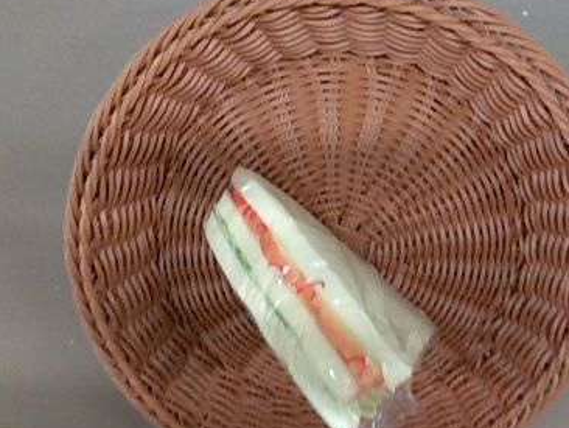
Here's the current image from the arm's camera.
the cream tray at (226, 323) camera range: not found
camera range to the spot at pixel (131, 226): 35 cm
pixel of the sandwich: (313, 305)
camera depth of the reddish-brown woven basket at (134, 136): 33 cm
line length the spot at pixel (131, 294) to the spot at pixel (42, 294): 8 cm
